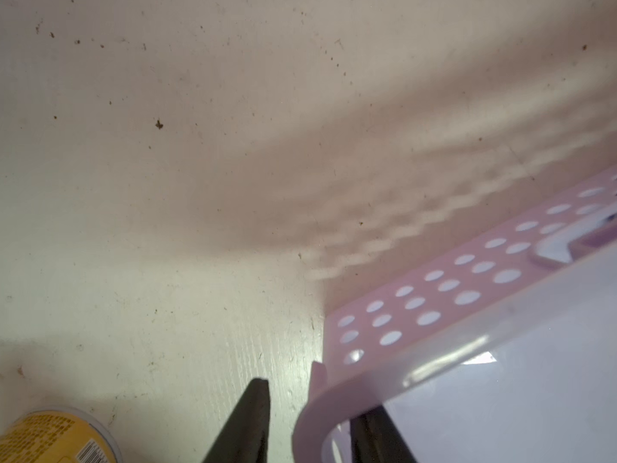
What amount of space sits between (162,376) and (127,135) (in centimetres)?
12.5

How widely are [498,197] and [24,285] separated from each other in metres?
0.256

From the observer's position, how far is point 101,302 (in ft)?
0.518

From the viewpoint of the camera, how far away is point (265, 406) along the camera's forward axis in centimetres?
8.4

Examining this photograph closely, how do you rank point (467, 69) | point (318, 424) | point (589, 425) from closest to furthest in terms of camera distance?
point (318, 424) < point (467, 69) < point (589, 425)

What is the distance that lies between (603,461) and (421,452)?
0.337ft

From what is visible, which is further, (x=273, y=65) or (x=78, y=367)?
(x=78, y=367)

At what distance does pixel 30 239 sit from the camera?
0.153 meters

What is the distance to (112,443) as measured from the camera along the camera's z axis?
0.556ft

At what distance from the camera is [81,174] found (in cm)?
14.8

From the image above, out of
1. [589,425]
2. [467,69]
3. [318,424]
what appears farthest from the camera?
[589,425]

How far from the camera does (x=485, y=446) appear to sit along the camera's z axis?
164 mm

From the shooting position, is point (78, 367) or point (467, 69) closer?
point (467, 69)

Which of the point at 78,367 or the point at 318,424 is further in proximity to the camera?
the point at 78,367

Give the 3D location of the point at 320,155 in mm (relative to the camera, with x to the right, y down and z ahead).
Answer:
(6, -35, 145)

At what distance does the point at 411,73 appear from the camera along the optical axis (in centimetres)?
13.9

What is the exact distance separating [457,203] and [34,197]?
0.220 m

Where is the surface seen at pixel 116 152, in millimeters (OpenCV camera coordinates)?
(-98, -37, 147)

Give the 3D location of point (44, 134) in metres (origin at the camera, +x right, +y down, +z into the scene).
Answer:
(-0.135, -0.046, 0.146)

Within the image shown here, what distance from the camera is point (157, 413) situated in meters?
0.168

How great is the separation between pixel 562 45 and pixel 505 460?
207mm

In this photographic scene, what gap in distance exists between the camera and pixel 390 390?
0.074 meters
